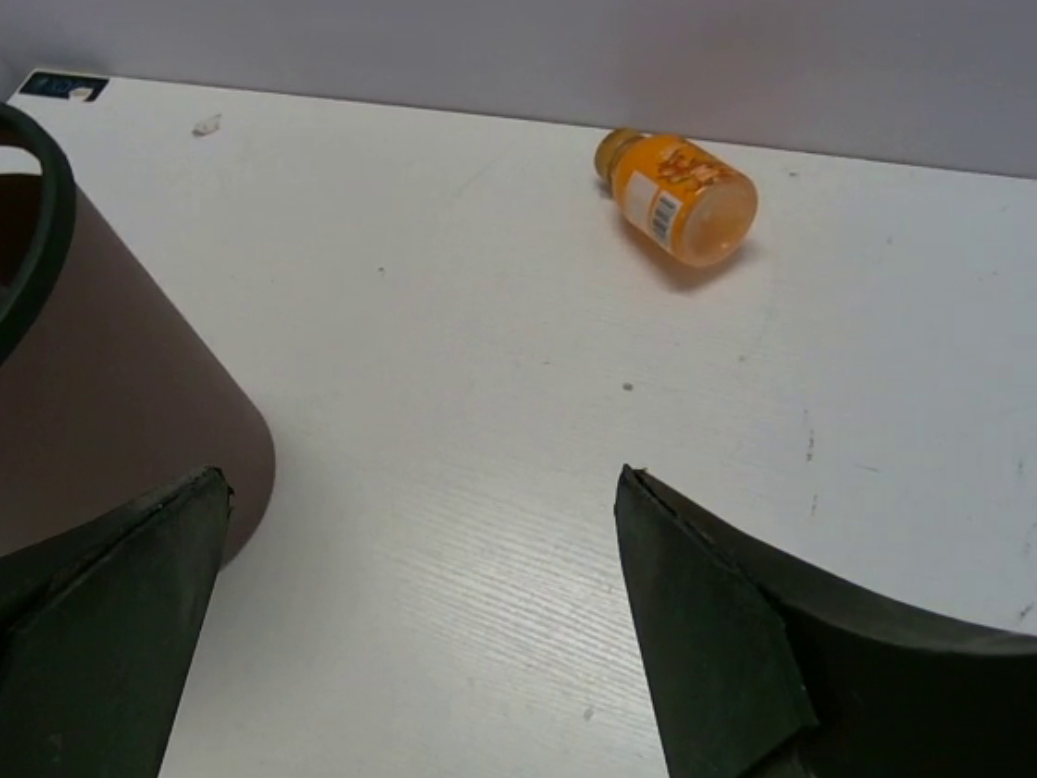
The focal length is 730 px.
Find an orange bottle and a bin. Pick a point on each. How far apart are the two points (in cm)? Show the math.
Orange bottle: at (679, 194), depth ≈ 43.8 cm
Bin: at (87, 398), depth ≈ 30.7 cm
Offset in the image plane ≈ 31.9 cm
Depth offset = 43.8 - 30.7 = 13.1 cm
Straight-line distance = √(offset in the image plane² + depth offset²) = √(31.9² + 13.1²) = 34.5 cm
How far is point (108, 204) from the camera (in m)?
0.651
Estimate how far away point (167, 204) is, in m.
0.634
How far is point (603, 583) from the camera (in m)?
0.410
